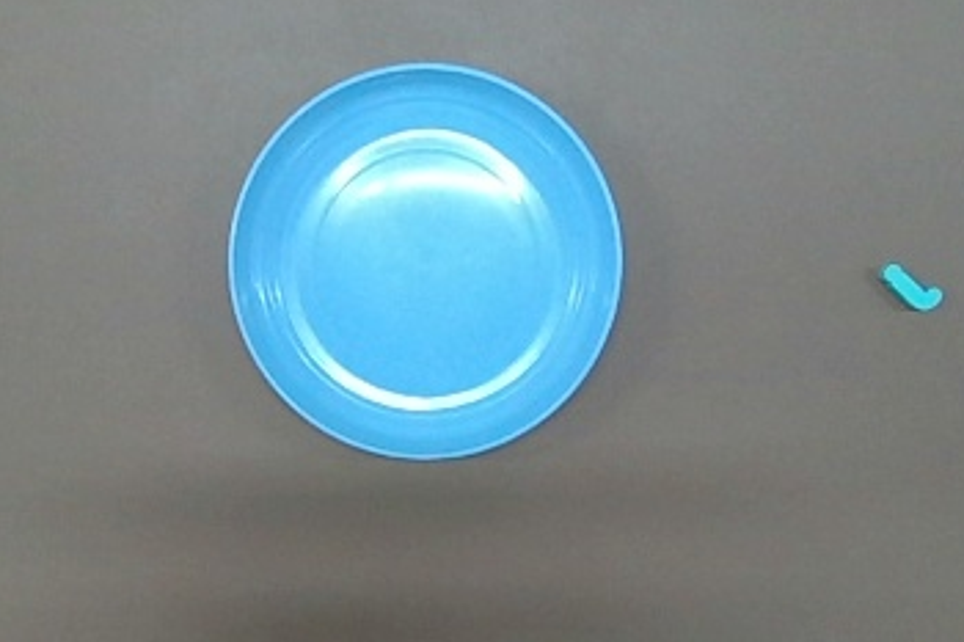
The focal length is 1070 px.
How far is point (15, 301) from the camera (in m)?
0.57
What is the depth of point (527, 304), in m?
0.55
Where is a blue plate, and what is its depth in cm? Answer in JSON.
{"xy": [425, 268], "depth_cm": 55.3}
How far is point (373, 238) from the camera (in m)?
0.55
